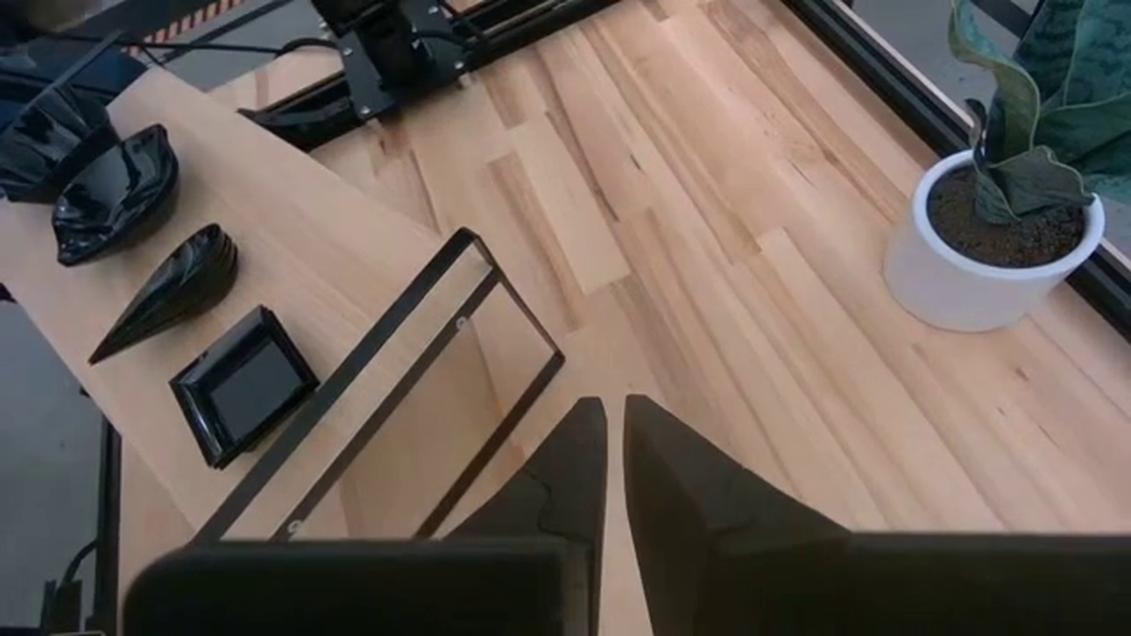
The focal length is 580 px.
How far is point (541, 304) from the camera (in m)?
0.465
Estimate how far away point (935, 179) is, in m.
0.350
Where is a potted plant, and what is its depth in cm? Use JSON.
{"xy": [999, 232], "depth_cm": 33.1}
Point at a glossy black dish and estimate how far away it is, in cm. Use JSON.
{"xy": [250, 380], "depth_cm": 29.9}
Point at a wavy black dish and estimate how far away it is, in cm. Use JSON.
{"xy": [115, 204], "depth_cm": 36.4}
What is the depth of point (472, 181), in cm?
54.1
